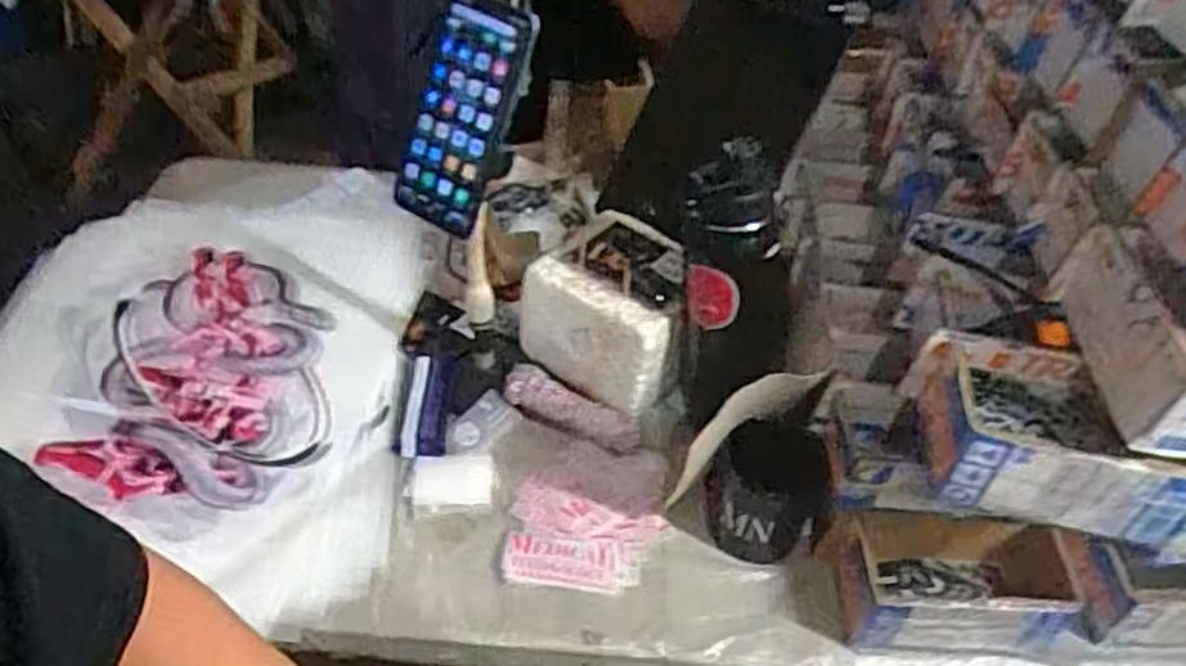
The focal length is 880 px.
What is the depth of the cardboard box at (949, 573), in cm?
68.5
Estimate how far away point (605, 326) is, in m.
0.795
